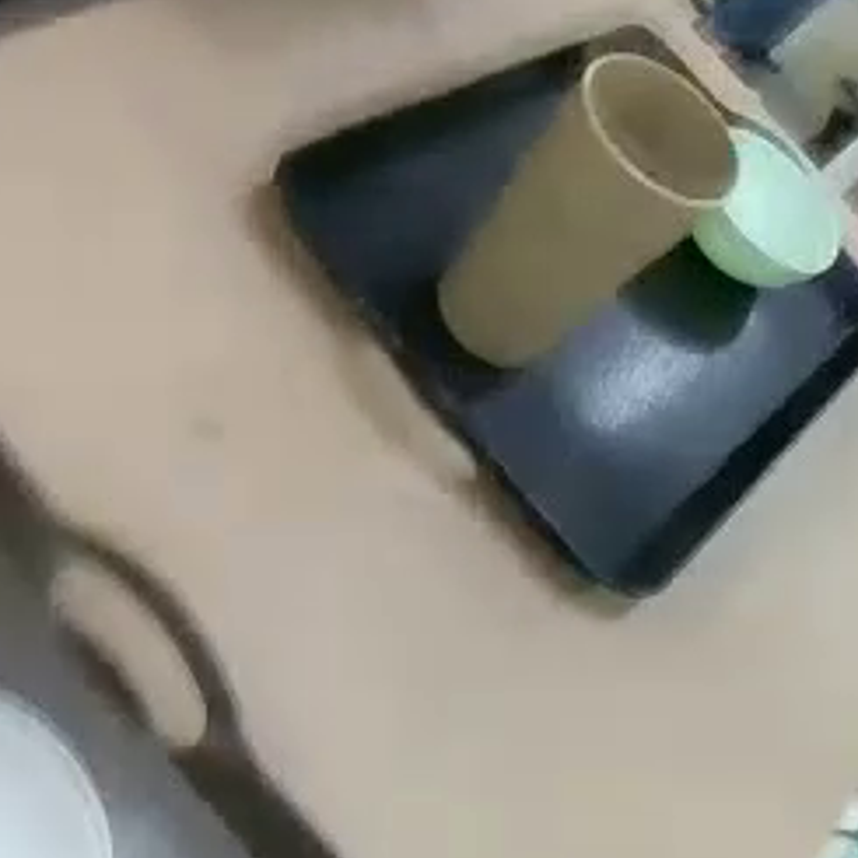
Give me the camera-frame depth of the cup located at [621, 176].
Around 51.8 centimeters.
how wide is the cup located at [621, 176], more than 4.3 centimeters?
Yes.
